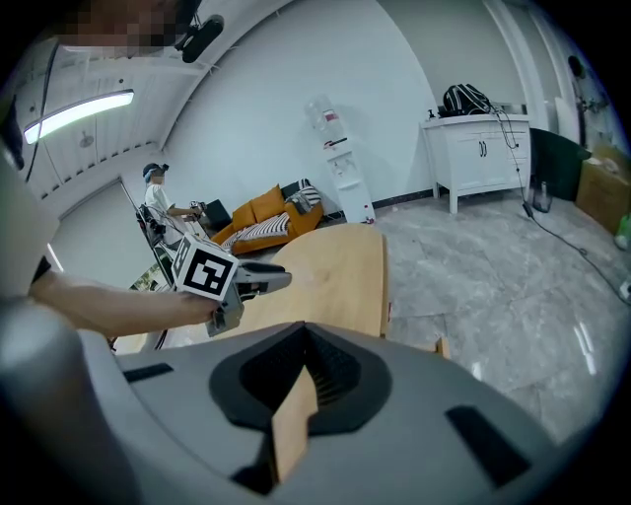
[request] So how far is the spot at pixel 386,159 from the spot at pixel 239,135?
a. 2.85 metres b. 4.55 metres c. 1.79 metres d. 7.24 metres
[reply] c.
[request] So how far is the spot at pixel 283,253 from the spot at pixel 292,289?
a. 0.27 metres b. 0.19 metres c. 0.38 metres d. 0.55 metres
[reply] a.
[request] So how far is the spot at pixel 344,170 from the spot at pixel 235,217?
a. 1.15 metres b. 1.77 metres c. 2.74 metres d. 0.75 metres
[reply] b.
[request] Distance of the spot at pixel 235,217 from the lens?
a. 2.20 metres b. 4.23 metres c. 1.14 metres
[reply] a.
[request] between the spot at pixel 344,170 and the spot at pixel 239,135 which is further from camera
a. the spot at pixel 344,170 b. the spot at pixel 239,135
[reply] b.
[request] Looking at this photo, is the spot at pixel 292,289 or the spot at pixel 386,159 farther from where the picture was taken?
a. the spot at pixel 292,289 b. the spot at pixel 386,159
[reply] b.
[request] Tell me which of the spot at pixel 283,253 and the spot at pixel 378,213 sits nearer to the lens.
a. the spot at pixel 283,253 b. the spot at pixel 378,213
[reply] a.
